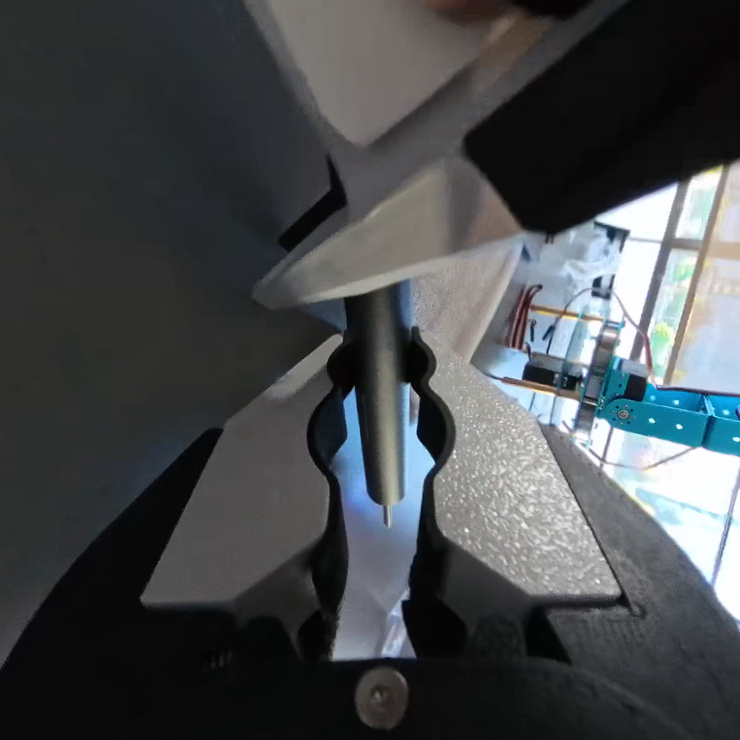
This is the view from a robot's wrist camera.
Pick the farther one: the spot at pixel [275, 12] or the spot at pixel [43, 516]. the spot at pixel [43, 516]
Checking: how far is the spot at pixel [573, 249] from my camera right now? 19.8 in
What's the additional depth of the spot at pixel [507, 298] compared with the spot at pixel [332, 254]? 9.8 in
